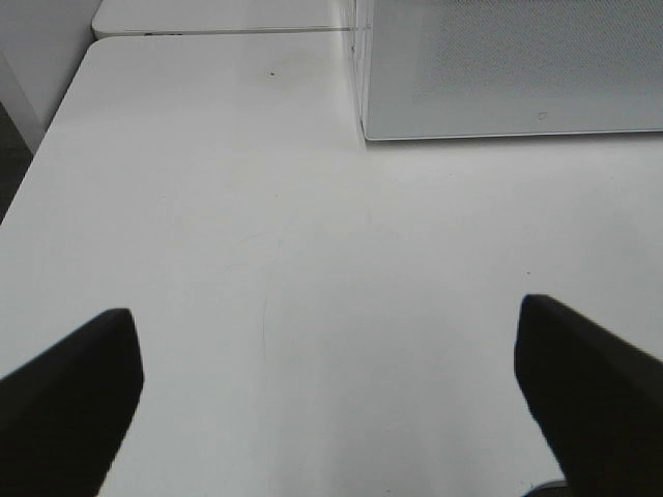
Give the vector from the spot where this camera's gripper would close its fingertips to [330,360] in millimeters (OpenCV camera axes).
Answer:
(1, 70, 264)

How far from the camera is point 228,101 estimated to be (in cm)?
60.5

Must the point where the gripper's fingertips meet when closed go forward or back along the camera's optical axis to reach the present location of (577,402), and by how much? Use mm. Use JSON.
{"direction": "back", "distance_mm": 23}

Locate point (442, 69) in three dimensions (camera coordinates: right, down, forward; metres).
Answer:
(0.104, -0.144, 0.472)

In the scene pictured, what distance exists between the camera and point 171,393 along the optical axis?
1.215ft

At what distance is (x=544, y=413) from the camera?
0.363 feet

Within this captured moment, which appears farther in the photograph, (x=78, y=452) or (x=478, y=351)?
(x=478, y=351)

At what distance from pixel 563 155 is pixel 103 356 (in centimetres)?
51.9

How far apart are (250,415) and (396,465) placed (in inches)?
4.11

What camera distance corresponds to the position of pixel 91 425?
0.099 meters

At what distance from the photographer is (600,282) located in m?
0.425

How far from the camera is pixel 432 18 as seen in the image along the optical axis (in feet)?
1.422

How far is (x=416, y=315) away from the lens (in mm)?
409

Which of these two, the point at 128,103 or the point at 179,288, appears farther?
the point at 128,103

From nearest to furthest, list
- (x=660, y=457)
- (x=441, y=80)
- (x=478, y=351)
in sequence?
(x=660, y=457) → (x=478, y=351) → (x=441, y=80)

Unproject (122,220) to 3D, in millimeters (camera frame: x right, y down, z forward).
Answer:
(-194, -5, 483)

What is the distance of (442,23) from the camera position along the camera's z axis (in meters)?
0.437

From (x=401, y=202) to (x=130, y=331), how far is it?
15.47 inches

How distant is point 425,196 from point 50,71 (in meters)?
0.470

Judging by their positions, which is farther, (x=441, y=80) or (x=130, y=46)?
(x=130, y=46)

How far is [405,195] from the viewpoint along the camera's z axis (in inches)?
19.56

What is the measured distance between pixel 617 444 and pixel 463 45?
423mm

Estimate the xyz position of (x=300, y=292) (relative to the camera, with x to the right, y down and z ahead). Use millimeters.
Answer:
(-24, 56, 426)

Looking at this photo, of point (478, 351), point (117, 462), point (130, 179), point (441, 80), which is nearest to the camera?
point (117, 462)

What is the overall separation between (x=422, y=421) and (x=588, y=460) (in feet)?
0.906

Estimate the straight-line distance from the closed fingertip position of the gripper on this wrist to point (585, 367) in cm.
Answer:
5.4

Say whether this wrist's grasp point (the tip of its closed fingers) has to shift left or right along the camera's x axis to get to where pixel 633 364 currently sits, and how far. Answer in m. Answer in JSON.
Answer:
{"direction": "right", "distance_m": 0.051}
